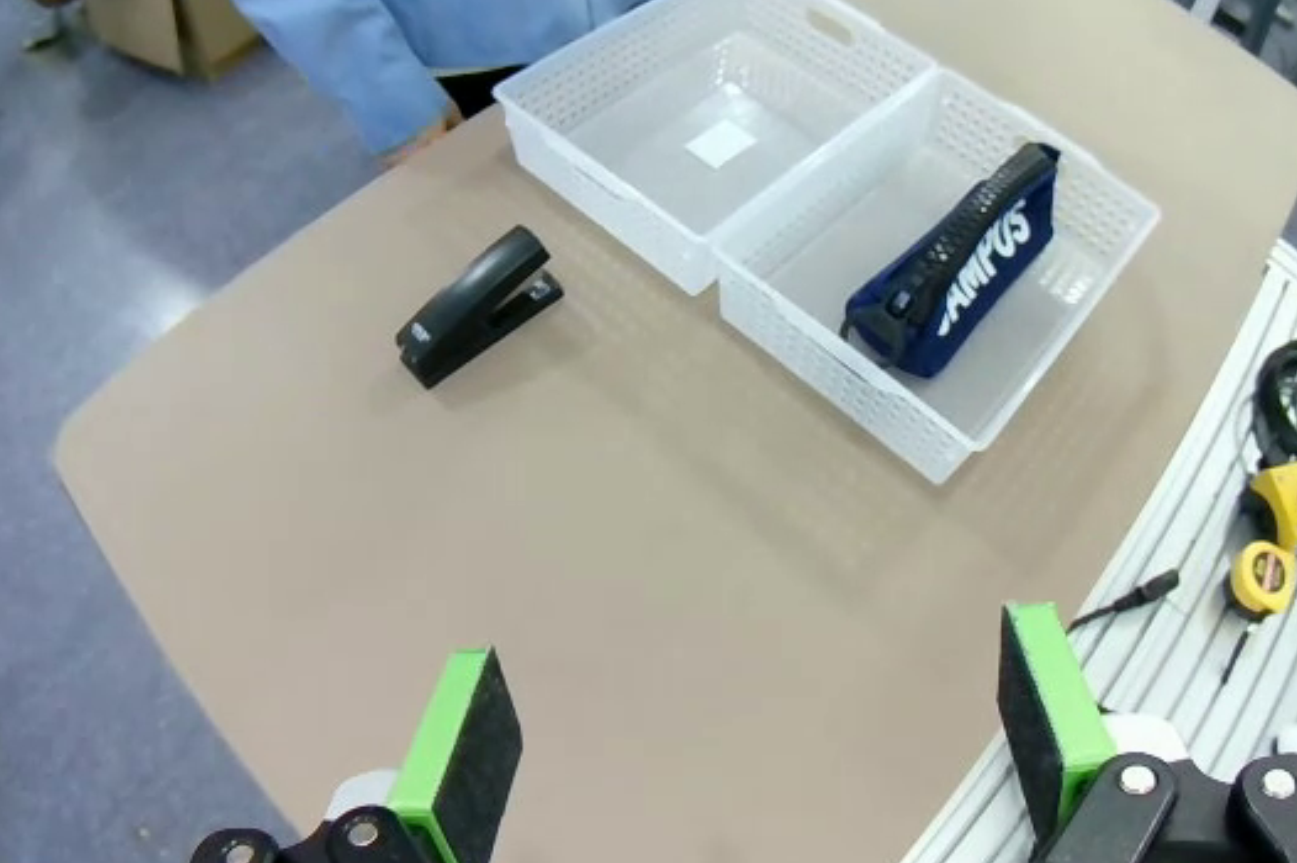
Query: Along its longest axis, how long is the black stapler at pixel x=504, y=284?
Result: That's around 11.5 cm.
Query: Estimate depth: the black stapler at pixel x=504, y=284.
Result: 56.5 cm or so.
